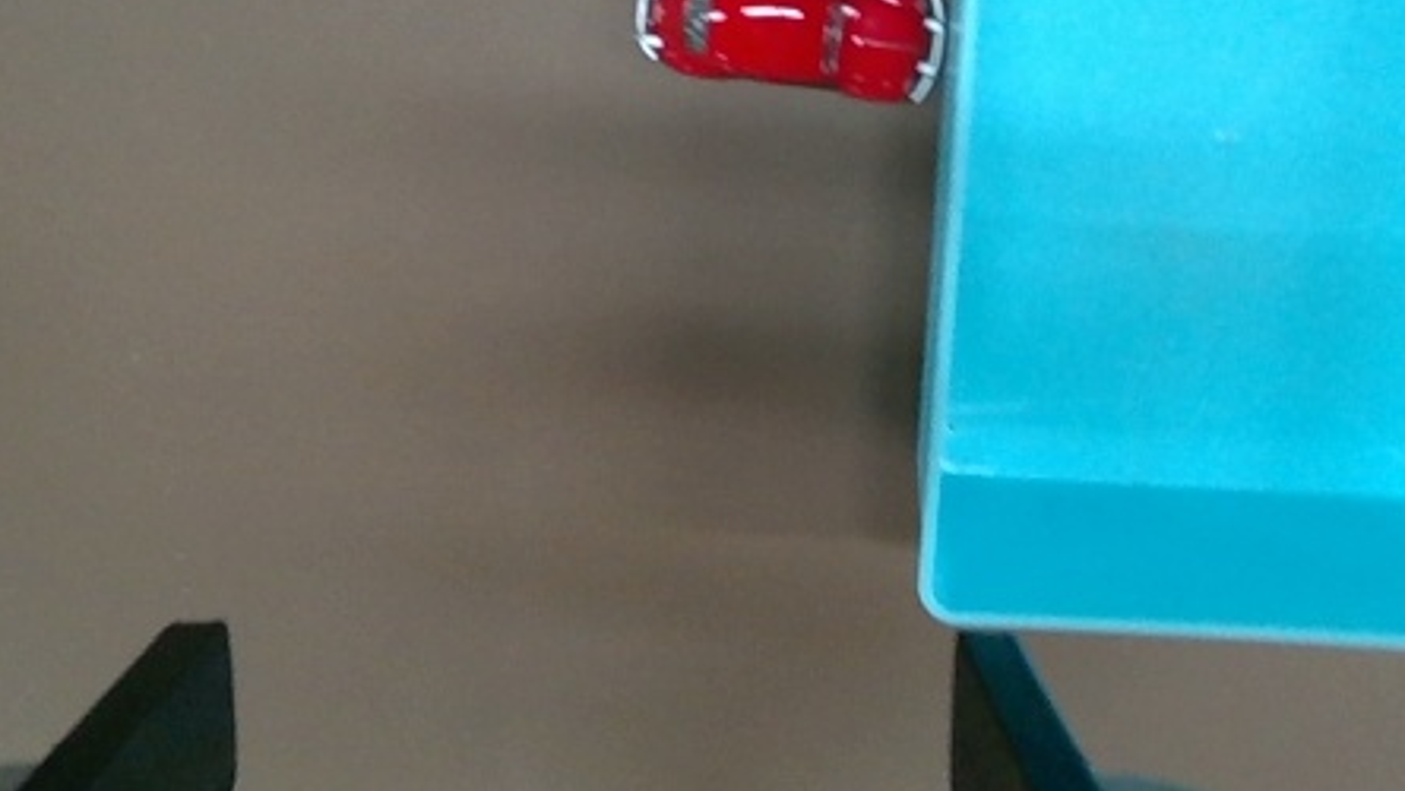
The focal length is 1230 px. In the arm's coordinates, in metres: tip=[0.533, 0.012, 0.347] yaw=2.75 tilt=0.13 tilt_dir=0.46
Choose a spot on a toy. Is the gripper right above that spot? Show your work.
Toy: pixel (716, 14)
Where the gripper would land: (723, 182)
Offset right in the picture ≈ -0.001 m
Offset up in the picture ≈ 0.070 m
Picture right, in the arm's axes = (cos(yaw), sin(yaw)) = (cos(2.75), sin(2.75)) = (-0.924, 0.382)
Picture up, in the arm's axes = (-sin(yaw), cos(yaw)) = (-0.382, -0.924)
Move = offset right * picture right + offset up * picture up = -0.001 * (-0.924, 0.382) + 0.070 * (-0.382, -0.924) = (-0.026, -0.065) m
Target = tip + move = (0.533, 0.012) + (-0.026, -0.065) = (0.507, -0.053) m
Length of the move = sqrt((-0.026)^2 + (-0.065)^2) = 0.070 m
Lined up (within 0.02 m)? 0.070 >= 0.02, so no
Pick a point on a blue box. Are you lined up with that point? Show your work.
Blue box: pixel (1314, 276)
Where the gripper would land: (723, 182)
Offset right in the picture ≈ 0.239 m
Offset up in the picture ≈ -0.037 m
Picture right, in the arm's axes = (cos(yaw), sin(yaw)) = (cos(2.75), sin(2.75)) = (-0.924, 0.382)
Picture up, in the arm's axes = (-sin(yaw), cos(yaw)) = (-0.382, -0.924)
Move = offset right * picture right + offset up * picture up = 0.239 * (-0.924, 0.382) + (-0.037) * (-0.382, -0.924) = (-0.207, 0.125) m
Target = tip + move = (0.533, 0.012) + (-0.207, 0.125) = (0.326, 0.137) m
Length of the move = sqrt((-0.207)^2 + 0.125^2) = 0.242 m
Lined up (within 0.02 m)? 0.242 >= 0.02, so no
